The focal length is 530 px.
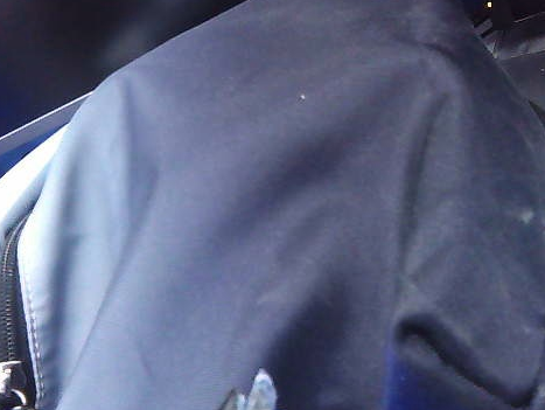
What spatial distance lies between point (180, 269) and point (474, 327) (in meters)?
0.088

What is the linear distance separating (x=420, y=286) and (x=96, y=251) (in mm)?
128

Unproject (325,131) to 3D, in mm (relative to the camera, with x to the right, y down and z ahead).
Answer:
(15, -21, 151)

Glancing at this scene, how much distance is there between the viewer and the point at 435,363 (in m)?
0.108

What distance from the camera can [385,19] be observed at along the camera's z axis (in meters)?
0.182

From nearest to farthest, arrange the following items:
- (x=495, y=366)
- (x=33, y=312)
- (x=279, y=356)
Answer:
(x=495, y=366) → (x=279, y=356) → (x=33, y=312)

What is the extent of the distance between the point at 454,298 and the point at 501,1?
0.368 meters

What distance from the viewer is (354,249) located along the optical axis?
13.8 centimetres

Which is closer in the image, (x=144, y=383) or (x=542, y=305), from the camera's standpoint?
(x=542, y=305)

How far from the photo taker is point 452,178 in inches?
4.85

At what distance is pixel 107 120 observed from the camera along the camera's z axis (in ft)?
0.731

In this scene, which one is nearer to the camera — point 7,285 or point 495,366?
point 495,366

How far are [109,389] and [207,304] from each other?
0.039 meters

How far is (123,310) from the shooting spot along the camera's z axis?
168mm

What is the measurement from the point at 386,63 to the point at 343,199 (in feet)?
0.133

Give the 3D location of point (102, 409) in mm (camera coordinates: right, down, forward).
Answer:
(-49, 59, 158)

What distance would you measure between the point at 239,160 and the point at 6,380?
108 millimetres

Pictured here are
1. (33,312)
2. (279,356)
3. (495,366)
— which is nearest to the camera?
(495,366)

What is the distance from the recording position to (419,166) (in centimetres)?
13.1

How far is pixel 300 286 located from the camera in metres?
0.141

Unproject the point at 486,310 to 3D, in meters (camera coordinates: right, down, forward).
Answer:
(0.044, 0.022, 0.108)

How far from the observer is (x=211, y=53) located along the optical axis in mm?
209

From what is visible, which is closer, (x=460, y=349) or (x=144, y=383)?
(x=460, y=349)
